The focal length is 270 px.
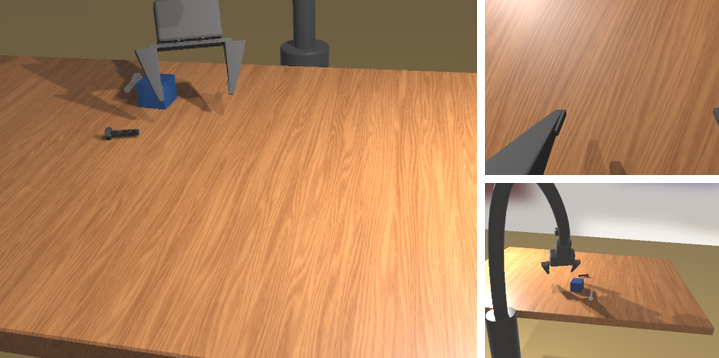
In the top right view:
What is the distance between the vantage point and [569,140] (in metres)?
0.208

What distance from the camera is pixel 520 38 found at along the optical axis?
224 millimetres

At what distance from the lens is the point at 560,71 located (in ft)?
0.706

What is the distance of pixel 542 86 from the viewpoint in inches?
8.50

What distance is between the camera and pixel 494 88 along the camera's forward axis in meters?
0.222

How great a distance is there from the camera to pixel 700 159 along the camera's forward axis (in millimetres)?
192

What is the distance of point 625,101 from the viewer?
20.6 centimetres

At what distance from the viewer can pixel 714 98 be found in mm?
197

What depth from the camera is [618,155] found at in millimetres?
201
